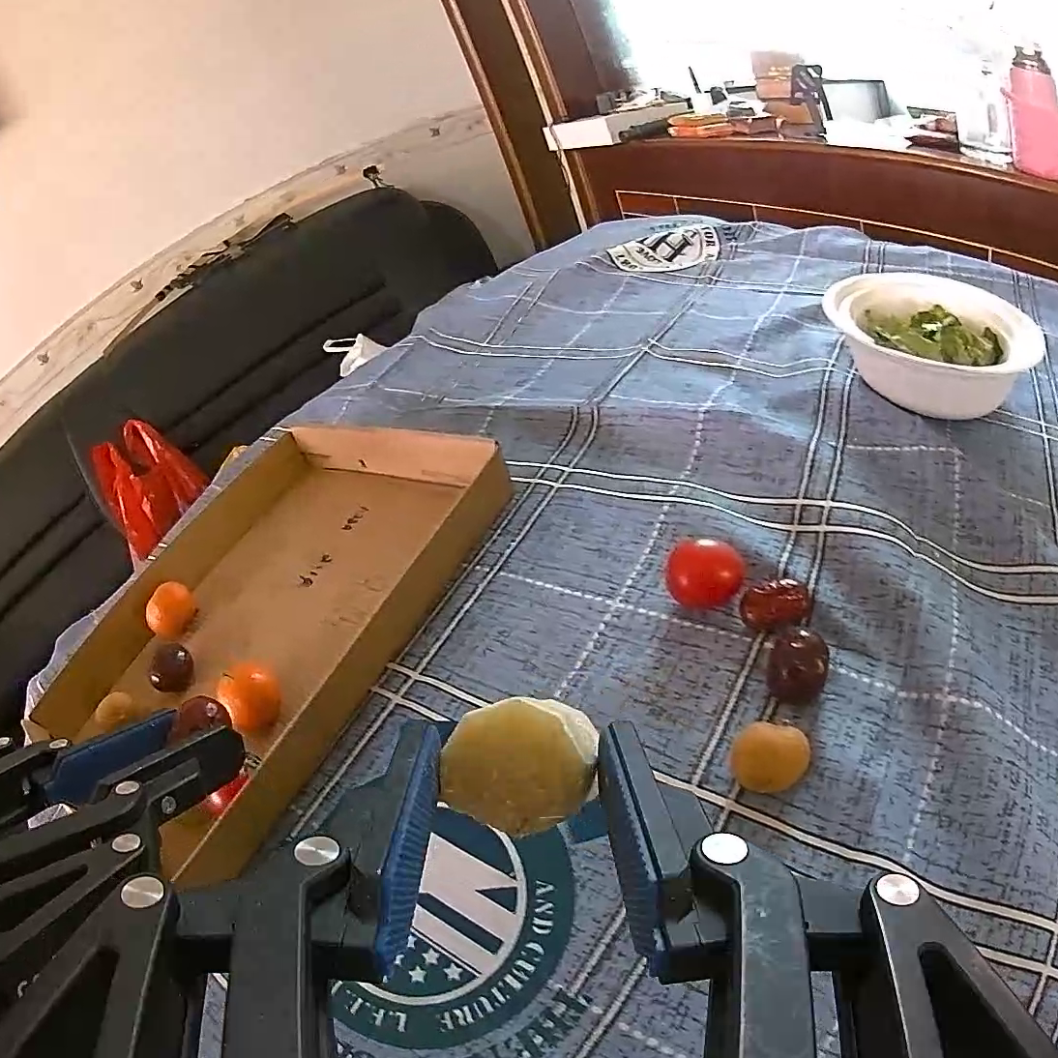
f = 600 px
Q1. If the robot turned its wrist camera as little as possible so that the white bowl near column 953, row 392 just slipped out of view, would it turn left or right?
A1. left

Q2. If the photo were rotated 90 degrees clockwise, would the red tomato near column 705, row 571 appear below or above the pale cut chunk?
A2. below

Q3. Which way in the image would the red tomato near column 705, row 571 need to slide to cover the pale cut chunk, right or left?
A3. left

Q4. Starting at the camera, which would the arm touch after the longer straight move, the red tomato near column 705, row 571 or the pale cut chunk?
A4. the red tomato

